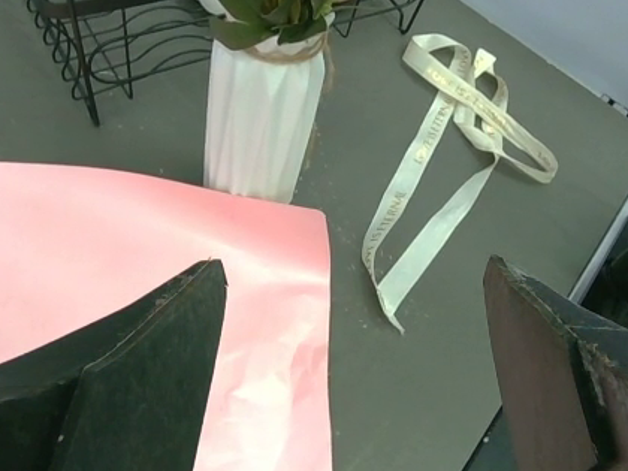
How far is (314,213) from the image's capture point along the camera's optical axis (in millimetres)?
470

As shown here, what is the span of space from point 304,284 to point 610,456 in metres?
0.452

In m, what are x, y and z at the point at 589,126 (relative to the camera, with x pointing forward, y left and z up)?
(0.695, -0.341, 0.135)

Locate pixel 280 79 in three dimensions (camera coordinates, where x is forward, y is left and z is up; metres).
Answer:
(0.373, 0.022, 0.100)

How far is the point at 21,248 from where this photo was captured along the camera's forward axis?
0.500 meters

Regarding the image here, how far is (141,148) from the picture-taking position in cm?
56.8

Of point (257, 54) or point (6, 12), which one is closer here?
point (257, 54)

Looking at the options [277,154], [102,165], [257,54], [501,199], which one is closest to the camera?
[257,54]

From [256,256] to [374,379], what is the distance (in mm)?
147

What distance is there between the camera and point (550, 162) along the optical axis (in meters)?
0.637

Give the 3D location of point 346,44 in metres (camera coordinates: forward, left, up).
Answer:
(0.684, -0.038, 0.229)

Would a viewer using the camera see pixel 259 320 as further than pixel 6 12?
No

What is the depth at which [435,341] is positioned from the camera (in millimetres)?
525

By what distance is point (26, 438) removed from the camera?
0.064 meters

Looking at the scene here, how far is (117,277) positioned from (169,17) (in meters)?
0.319

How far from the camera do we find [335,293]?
1.741 ft

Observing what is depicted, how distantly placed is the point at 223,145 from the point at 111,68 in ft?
0.761

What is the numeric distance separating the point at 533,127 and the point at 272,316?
0.392 metres

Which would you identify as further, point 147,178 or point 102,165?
point 102,165

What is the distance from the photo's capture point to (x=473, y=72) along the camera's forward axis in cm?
68.3

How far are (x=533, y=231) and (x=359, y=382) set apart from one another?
9.95 inches

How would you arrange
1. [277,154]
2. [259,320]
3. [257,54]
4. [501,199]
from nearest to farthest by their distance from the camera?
[257,54] → [277,154] → [259,320] → [501,199]

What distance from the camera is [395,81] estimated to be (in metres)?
0.670
